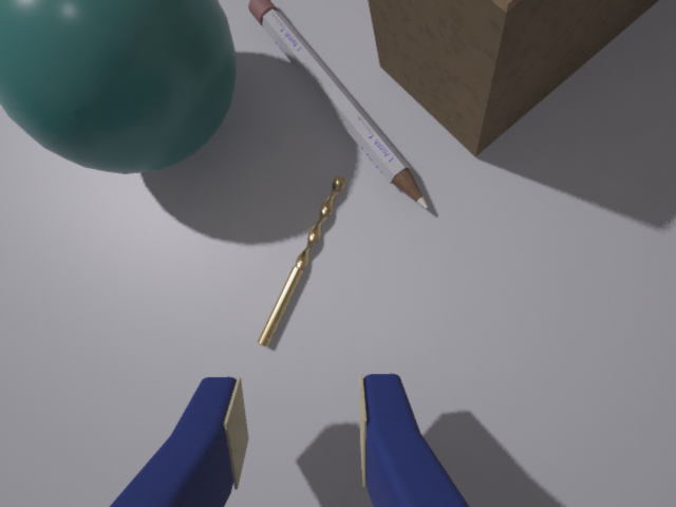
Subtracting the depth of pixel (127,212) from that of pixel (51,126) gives -5 cm.
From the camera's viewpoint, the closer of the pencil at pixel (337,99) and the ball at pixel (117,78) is the ball.
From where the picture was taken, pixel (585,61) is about 14 cm away.
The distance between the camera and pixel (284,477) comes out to 13 cm.
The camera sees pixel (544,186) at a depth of 14 cm.
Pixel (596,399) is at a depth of 12 cm.
